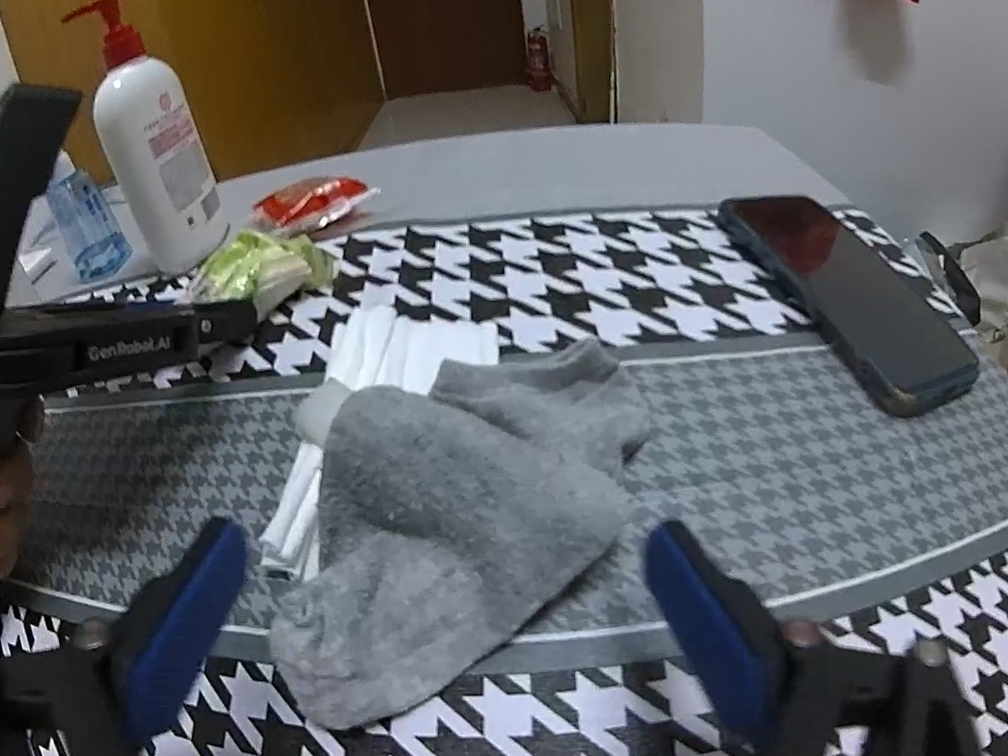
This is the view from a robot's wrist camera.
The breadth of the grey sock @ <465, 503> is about 7.6 centimeters.
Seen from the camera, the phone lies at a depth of 17.7 centimeters.
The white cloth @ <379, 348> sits 20.7 centimeters from the camera.
